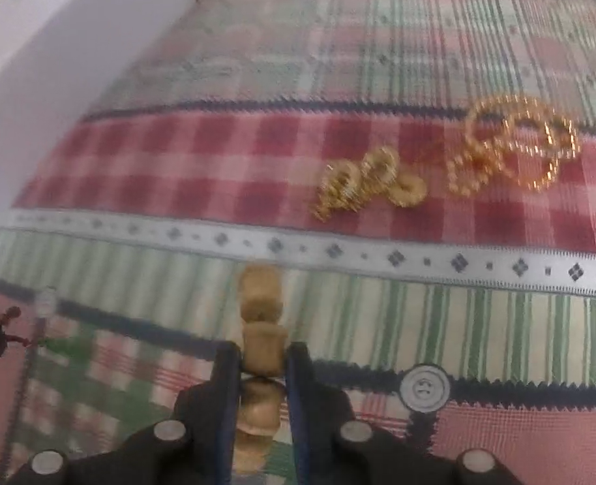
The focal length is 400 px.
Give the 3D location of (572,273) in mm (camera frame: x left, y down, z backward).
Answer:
(-142, 16, -171)

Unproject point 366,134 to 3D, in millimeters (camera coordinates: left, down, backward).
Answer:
(-42, -65, -236)

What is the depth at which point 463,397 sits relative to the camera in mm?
163

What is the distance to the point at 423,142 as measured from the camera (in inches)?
8.84

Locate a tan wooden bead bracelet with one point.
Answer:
(261, 350)

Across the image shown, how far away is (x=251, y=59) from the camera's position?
0.944ft

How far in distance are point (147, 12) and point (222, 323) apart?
11.54 inches

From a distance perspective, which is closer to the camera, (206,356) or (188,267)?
(206,356)

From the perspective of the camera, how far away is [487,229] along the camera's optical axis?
0.193 m

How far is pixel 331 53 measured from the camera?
272 millimetres

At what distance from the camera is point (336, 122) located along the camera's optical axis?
0.244 metres

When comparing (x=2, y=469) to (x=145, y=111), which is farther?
(x=145, y=111)

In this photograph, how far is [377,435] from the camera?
73mm

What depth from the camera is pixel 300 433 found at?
0.078 meters

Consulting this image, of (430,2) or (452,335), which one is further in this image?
(430,2)

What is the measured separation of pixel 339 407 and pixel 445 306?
11.5 centimetres

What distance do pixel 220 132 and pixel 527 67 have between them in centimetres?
22.4
